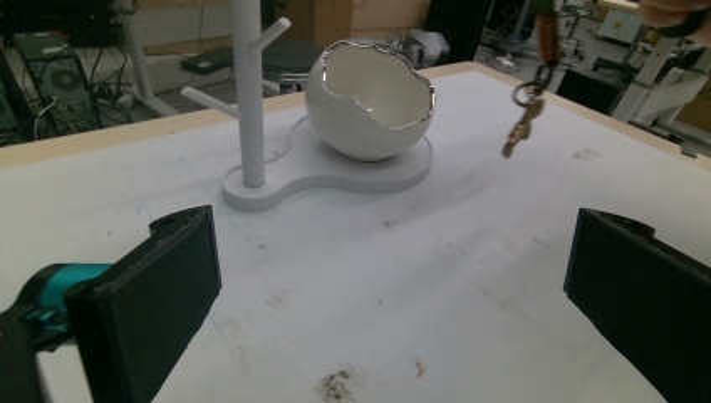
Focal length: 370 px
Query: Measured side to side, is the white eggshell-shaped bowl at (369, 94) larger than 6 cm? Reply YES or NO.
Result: YES
